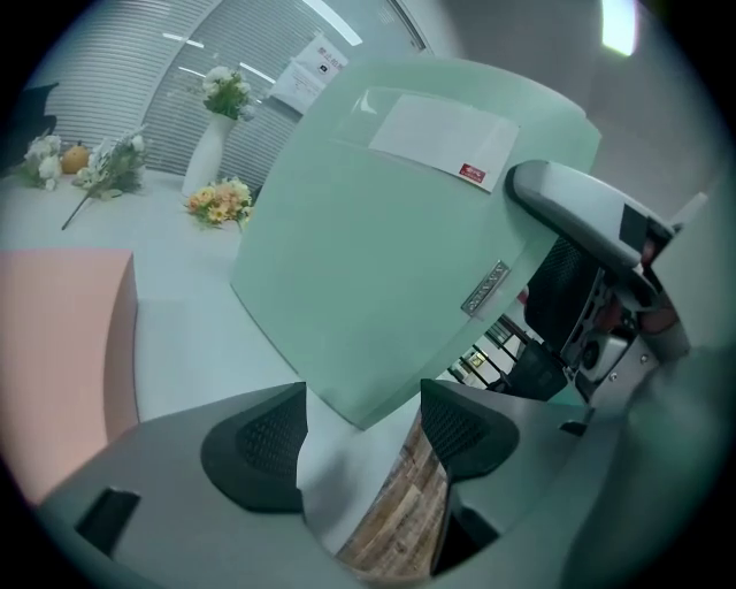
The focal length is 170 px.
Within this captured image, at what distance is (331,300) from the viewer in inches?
5.22

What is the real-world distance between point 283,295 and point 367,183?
120 millimetres

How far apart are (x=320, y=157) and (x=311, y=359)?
7.05 inches

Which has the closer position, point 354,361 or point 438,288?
point 438,288

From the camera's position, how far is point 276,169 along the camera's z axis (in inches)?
5.71

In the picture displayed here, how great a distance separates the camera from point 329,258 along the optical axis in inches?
5.03

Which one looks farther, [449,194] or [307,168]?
[307,168]

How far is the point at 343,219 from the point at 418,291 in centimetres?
7.3

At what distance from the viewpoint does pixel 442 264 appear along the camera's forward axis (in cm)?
9.5

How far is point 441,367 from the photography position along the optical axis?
0.107 meters

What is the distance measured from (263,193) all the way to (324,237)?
107 mm

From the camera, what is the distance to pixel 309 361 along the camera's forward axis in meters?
0.154

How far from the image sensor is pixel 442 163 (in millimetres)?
84

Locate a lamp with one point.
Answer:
[621,27]

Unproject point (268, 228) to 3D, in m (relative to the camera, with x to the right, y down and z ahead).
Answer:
(-0.098, -0.071, 0.156)

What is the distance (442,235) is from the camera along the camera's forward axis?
3.64 inches

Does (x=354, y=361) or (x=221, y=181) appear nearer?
(x=354, y=361)

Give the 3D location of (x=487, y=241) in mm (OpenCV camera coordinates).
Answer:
(67, -32, 82)
